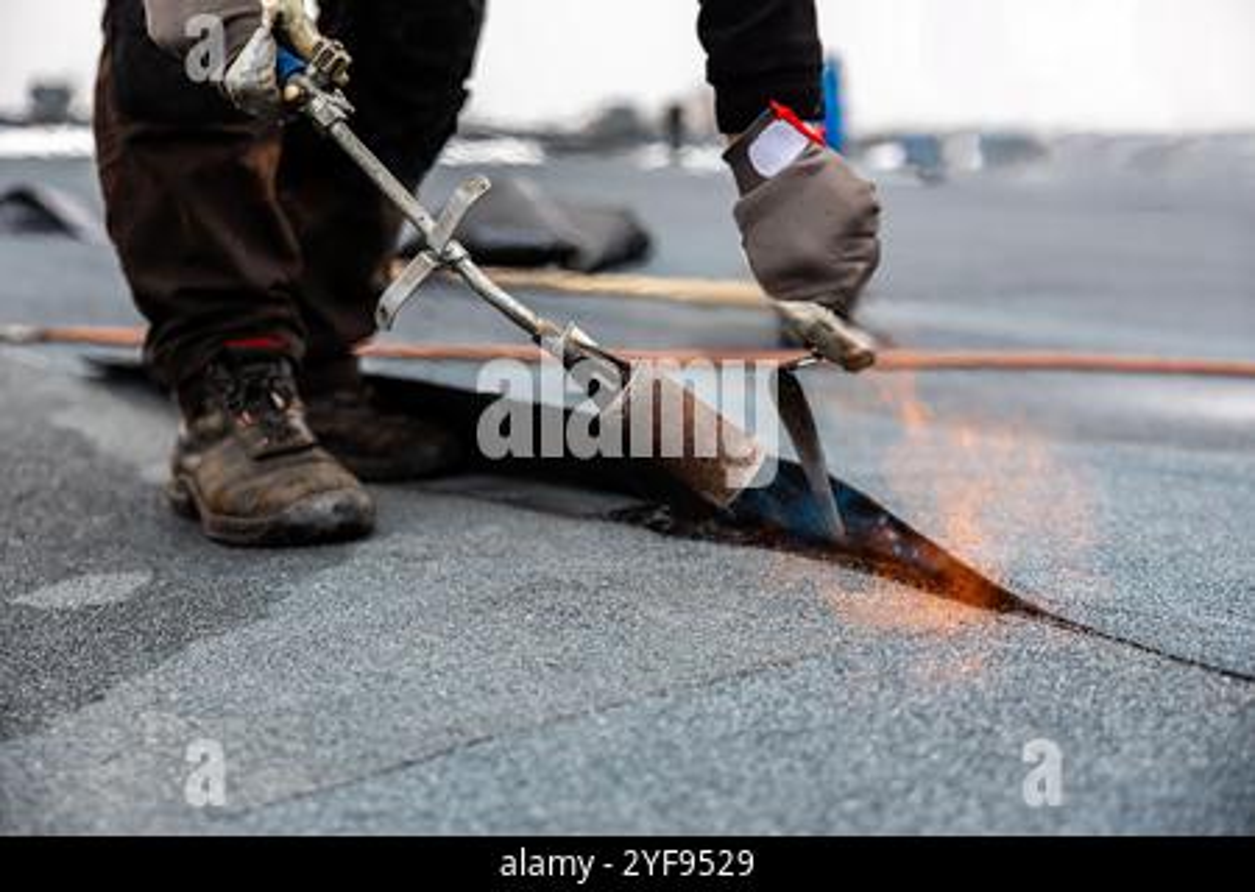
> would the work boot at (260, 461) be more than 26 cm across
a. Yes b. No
b
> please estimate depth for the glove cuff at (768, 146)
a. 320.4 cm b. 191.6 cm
b
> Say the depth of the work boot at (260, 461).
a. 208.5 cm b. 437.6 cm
a
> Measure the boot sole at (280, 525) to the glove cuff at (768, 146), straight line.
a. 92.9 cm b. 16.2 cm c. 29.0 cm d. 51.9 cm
d
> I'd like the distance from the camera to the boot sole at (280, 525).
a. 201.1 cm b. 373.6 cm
a
